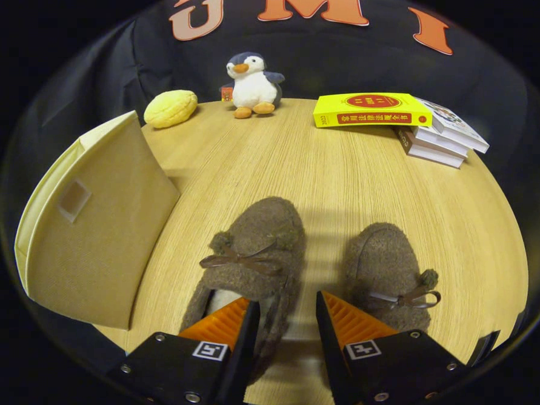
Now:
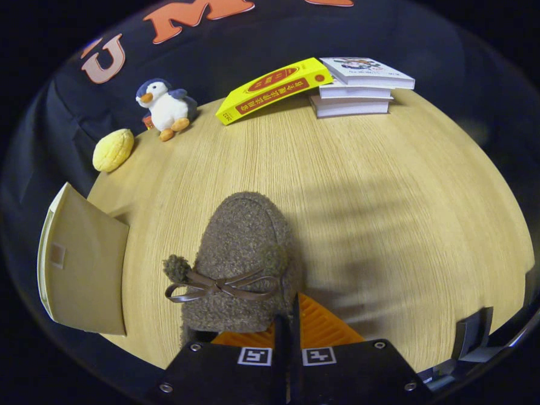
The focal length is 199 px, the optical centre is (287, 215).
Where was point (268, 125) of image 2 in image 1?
[363, 144]
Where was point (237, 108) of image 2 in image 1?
[338, 116]
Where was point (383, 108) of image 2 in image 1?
[457, 163]
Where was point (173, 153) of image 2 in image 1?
[252, 133]
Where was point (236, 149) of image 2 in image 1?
[336, 156]
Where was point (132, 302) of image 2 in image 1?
[156, 292]
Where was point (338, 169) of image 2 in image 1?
[429, 208]
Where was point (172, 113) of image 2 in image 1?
[260, 94]
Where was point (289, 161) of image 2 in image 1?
[390, 186]
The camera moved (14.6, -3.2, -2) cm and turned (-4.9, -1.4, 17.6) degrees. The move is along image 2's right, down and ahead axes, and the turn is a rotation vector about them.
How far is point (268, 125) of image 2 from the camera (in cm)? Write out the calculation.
In image 1: (363, 144)
Lens distortion: too large to triangulate
Depth ≈ 36.0 cm
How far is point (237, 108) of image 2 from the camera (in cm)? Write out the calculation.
In image 1: (338, 116)
Lens distortion: too large to triangulate
Depth ≈ 35.9 cm
